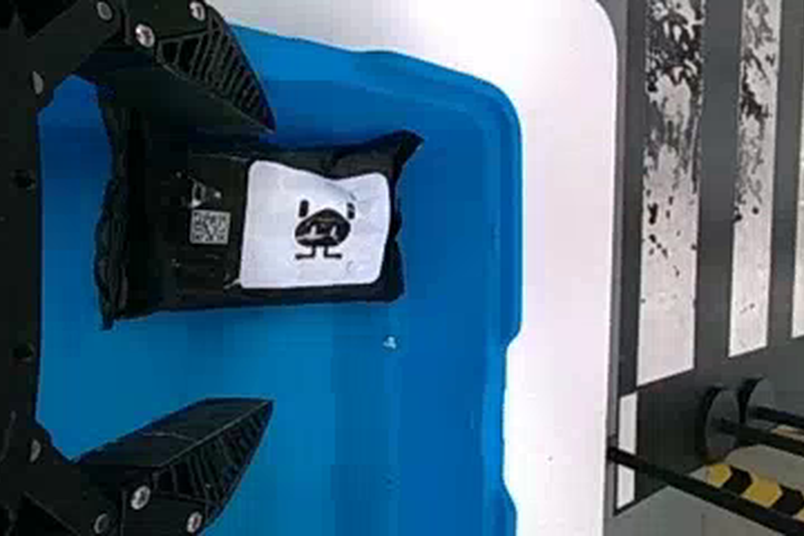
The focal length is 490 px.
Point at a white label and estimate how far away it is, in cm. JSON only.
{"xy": [316, 231], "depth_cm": 20.8}
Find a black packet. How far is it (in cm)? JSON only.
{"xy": [204, 246], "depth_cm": 18.7}
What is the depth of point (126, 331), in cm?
19.8
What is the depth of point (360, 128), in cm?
22.1
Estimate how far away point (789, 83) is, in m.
2.44
